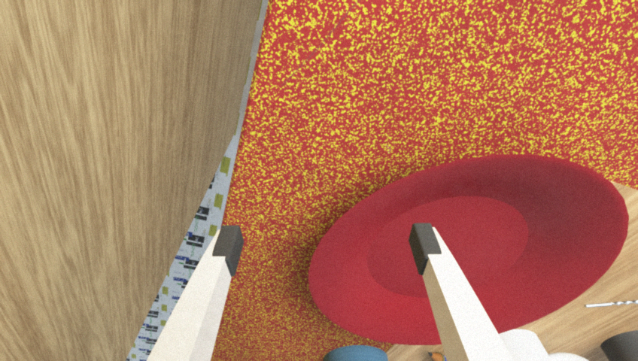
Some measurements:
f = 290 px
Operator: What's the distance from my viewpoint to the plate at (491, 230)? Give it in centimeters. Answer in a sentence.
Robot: The estimated depth of the plate at (491, 230) from the camera is 19.3 centimeters.
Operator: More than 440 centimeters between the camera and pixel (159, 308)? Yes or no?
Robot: no
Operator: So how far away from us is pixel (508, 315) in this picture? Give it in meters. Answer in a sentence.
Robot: Measured from the camera, pixel (508, 315) is 0.233 meters away.
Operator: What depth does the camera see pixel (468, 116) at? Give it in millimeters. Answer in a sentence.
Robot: Pixel (468, 116) has a depth from the camera of 148 millimeters.
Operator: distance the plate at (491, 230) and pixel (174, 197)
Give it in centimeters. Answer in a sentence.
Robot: The Euclidean distance from the plate at (491, 230) to pixel (174, 197) measures 44.6 centimeters.
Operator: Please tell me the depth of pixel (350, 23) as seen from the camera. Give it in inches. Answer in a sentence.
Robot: In this image, the depth of pixel (350, 23) is roughly 4.8 inches.
